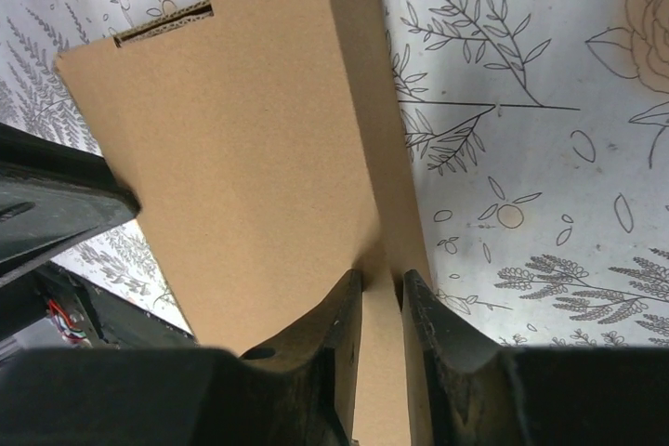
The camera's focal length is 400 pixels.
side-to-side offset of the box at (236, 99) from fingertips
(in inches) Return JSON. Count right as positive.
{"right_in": -1.9}
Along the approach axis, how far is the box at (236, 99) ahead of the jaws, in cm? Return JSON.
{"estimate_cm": 3.5}
